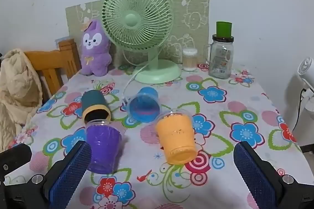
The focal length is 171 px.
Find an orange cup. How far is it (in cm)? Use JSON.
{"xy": [177, 140], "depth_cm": 27.2}
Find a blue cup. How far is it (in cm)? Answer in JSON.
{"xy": [144, 105], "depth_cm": 41.5}
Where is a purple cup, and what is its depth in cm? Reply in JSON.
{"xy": [103, 146], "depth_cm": 26.0}
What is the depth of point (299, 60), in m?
0.619
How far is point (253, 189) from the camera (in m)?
0.077
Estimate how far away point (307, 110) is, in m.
0.540
